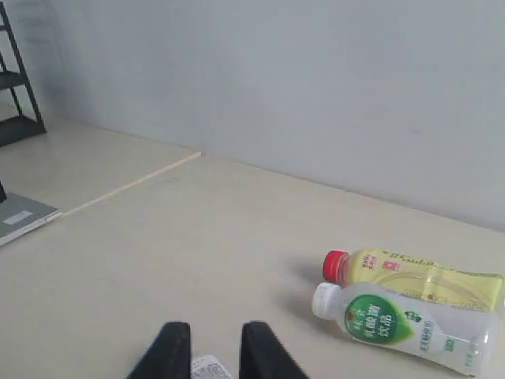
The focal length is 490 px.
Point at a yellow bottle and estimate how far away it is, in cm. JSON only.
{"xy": [422, 279], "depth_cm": 54.5}
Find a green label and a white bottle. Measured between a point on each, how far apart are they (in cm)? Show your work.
Green label: pixel (373, 320), depth ≈ 51.3 cm
White bottle: pixel (453, 337), depth ≈ 47.3 cm
Gap in the image plane ≈ 6.3 cm
Depth gap = 51.3 − 47.3 = 4.0 cm
Distance = √(gap in the image plane² + depth gap²) = √(6.3² + 4.0²) = 7.5 cm
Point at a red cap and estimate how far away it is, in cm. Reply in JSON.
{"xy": [333, 259], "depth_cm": 62.5}
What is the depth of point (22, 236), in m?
0.916
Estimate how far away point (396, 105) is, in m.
0.750
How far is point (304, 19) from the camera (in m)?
0.791
